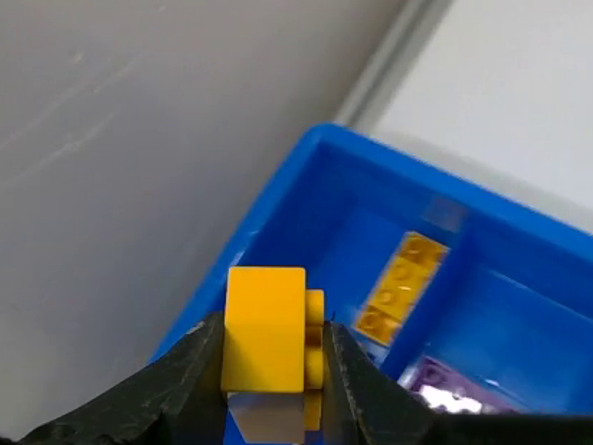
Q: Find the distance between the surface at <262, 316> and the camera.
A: 134 millimetres.
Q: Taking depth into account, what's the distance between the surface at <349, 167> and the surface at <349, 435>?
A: 236 millimetres.
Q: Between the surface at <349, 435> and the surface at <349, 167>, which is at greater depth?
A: The surface at <349, 167>.
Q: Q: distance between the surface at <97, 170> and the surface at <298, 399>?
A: 200 millimetres.
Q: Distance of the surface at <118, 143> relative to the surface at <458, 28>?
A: 242 millimetres.
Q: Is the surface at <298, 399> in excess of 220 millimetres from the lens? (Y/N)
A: N.
